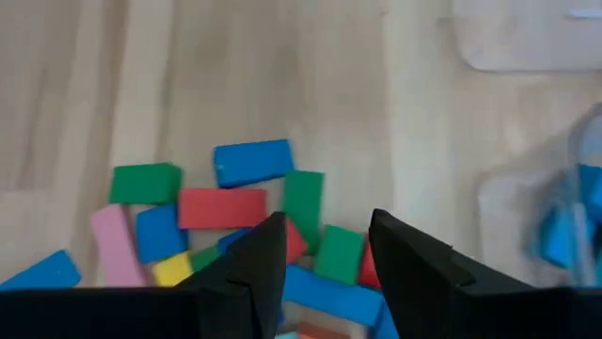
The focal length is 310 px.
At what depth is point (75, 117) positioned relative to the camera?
264 millimetres

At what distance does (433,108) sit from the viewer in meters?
0.257

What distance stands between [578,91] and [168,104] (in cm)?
35.0

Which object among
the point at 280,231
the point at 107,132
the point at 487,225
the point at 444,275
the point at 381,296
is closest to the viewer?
the point at 444,275

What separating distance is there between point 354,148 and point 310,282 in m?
0.111

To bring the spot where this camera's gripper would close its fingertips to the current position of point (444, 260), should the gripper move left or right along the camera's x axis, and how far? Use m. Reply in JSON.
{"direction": "right", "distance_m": 0.022}

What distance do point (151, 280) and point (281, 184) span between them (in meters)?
0.124

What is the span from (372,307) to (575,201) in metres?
0.163

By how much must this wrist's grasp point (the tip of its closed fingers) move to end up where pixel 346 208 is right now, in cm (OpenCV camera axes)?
(2.4, 1.1, 13.3)

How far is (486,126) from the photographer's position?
25.2 cm

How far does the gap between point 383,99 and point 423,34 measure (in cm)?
7.3

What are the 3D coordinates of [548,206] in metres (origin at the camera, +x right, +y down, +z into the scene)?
(0.191, 0.027, 0.233)

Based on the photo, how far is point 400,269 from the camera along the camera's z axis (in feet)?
0.268

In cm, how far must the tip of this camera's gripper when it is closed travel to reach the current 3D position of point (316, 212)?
11.9

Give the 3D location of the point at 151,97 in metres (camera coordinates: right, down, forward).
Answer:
(-0.132, -0.065, 0.266)

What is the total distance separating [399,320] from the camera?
8.3 cm

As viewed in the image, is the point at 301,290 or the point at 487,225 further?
the point at 487,225

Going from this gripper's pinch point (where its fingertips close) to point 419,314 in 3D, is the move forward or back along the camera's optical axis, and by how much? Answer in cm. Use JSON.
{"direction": "back", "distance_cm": 3.7}

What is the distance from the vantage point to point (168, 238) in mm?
223

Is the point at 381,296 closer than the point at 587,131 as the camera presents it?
Yes

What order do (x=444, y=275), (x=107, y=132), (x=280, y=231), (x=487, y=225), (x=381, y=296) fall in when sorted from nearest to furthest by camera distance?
(x=444, y=275), (x=280, y=231), (x=381, y=296), (x=487, y=225), (x=107, y=132)

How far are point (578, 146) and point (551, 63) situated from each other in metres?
0.075

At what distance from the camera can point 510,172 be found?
244 millimetres

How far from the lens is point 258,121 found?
0.848 feet

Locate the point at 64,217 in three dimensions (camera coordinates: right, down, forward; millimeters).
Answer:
(-195, 37, 247)

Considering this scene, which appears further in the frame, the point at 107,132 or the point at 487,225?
the point at 107,132

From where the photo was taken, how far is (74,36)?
279 millimetres
